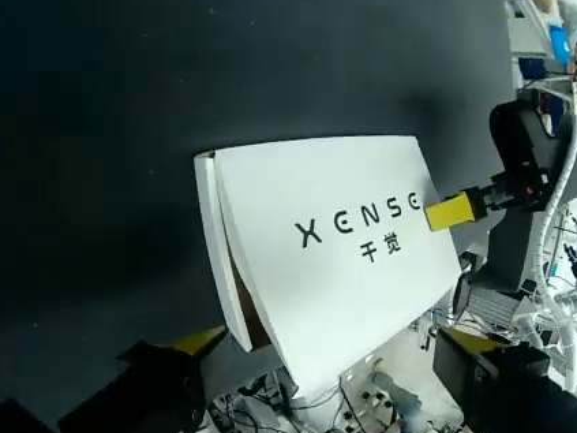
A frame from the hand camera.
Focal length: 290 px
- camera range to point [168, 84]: 16.9 cm.
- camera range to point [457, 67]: 33.8 cm.
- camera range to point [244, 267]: 14.8 cm.
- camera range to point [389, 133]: 28.7 cm.
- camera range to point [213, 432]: 76.7 cm.
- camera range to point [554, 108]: 221.2 cm.
